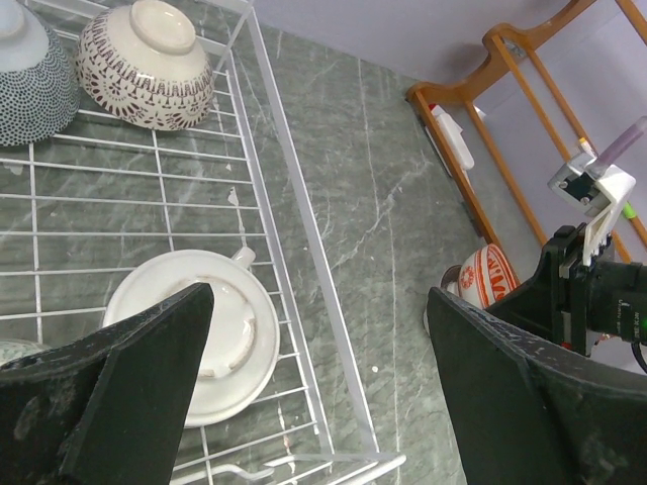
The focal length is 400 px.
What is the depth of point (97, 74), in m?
0.296
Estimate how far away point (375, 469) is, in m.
0.207
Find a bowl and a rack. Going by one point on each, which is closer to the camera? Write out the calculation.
Bowl: pixel (143, 65), depth: about 29.7 cm
Rack: pixel (106, 196), depth: about 33.0 cm
Compare the depths: 29.7 < 33.0
Closer: bowl
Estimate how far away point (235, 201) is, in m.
0.401
